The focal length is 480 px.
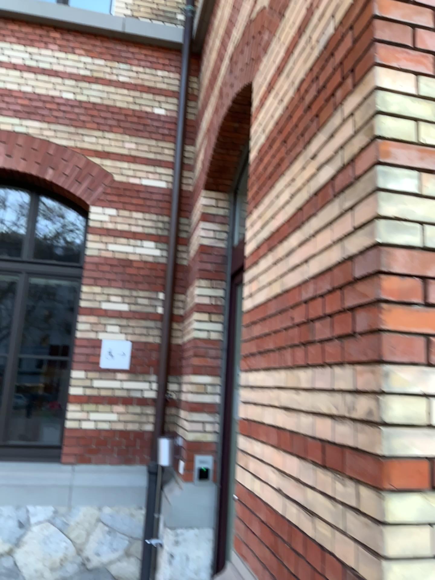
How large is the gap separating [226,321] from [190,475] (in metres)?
1.21

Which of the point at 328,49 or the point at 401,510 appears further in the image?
the point at 328,49

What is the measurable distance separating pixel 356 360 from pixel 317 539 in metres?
0.53

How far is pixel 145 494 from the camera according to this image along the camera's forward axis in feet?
13.3

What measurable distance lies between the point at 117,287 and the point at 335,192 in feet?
10.9

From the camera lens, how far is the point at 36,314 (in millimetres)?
4590

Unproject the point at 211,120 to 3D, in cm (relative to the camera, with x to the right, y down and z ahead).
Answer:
(-5, -127, 376)

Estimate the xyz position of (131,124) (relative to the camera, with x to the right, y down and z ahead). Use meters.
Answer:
(-0.86, -1.60, 4.86)

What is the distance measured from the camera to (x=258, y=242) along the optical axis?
7.32 feet

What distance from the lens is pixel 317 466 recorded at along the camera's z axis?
1405 millimetres

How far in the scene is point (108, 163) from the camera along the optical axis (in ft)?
15.6

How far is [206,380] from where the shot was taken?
374cm

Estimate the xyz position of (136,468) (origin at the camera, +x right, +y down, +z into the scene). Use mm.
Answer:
(-698, 1603, 4191)

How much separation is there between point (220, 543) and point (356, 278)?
2896mm

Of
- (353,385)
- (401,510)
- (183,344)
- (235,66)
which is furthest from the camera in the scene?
(183,344)

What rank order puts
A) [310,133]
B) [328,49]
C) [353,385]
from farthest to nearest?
[310,133]
[328,49]
[353,385]

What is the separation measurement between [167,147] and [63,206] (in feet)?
3.92

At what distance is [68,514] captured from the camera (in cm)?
397

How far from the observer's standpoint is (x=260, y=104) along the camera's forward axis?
7.92 ft

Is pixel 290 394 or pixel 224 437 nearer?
pixel 290 394

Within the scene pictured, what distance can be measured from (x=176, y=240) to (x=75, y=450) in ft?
6.86

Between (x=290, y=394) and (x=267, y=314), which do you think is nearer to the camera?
(x=290, y=394)

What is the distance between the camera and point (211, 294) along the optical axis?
12.8ft
